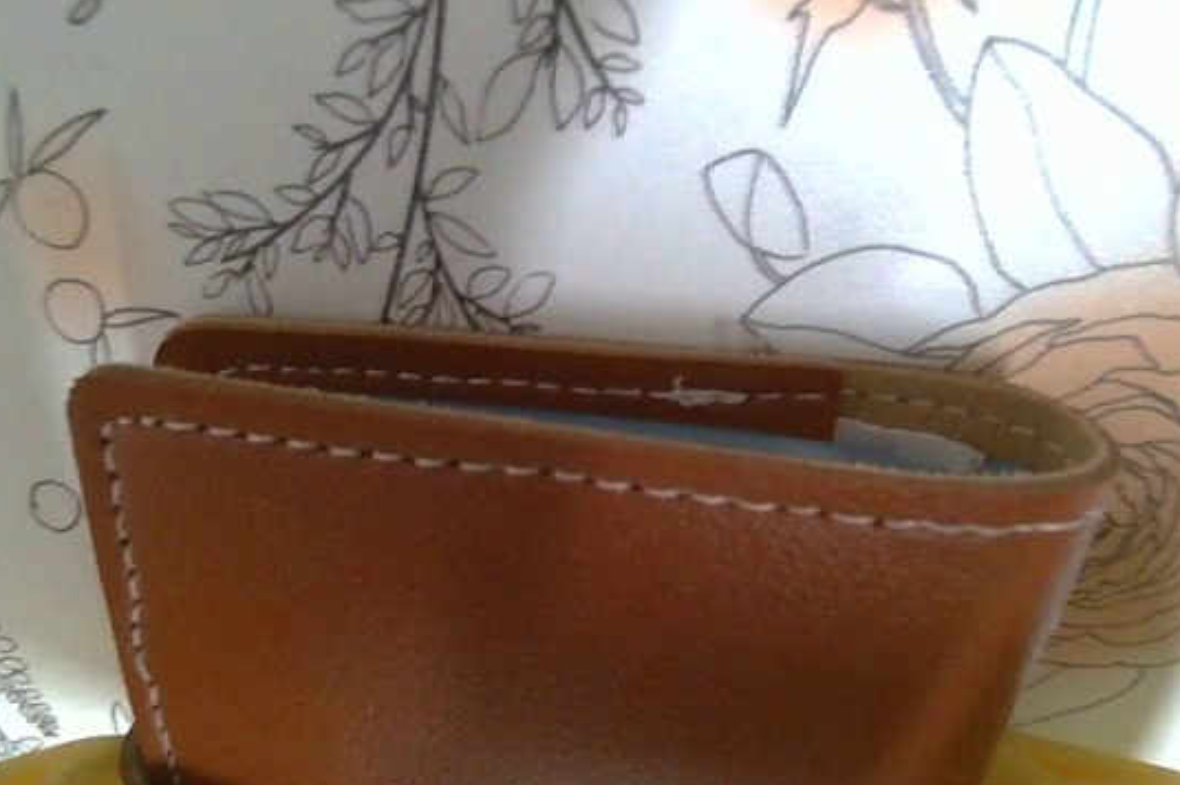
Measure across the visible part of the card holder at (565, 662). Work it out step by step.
Actual span ≈ 7.2 cm
Edges: (118, 644), (1039, 644)
Apparent span = 1039 - 118 = 921 px
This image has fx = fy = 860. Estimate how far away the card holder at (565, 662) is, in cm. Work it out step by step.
Distance from the camera = focal length * actual span / apparent span = 860 * 7.2 / 921 = 6.7 cm
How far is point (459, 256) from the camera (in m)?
0.070
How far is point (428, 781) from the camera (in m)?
0.072
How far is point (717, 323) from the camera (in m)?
0.070
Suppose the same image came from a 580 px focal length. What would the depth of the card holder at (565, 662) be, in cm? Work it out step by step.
Distance from the camera = focal length * actual span / apparent span = 580 * 7.2 / 921 = 4.5 cm
